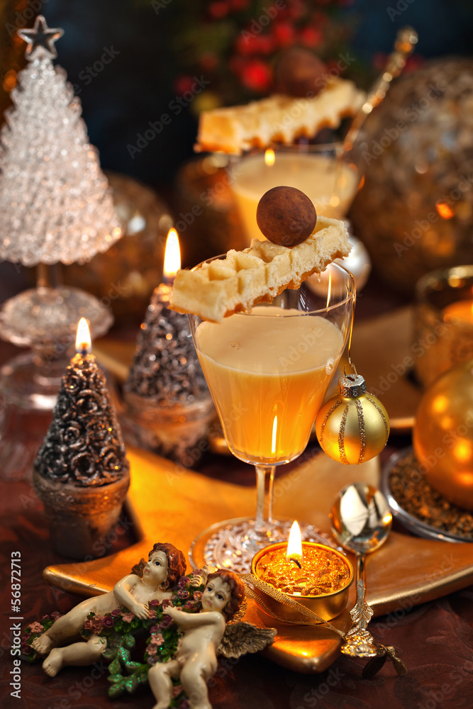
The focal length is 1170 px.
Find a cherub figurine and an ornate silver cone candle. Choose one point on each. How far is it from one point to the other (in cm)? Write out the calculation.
Cherub figurine: at (108, 602), depth ≈ 43.2 cm
Ornate silver cone candle: at (82, 461), depth ≈ 47.1 cm
Gap across the image ≈ 5.0 cm
Depth gap = 47.1 − 43.2 = 3.9 cm
Total distance = √(gap across the image² + depth gap²) = √(5.0² + 3.9²) = 6.3 cm
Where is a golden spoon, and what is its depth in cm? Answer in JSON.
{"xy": [360, 538], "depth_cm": 48.3}
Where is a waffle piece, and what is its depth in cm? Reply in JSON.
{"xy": [257, 273], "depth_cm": 42.0}
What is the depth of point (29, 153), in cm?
52.8
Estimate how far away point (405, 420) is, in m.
0.57
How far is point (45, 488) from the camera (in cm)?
47.1
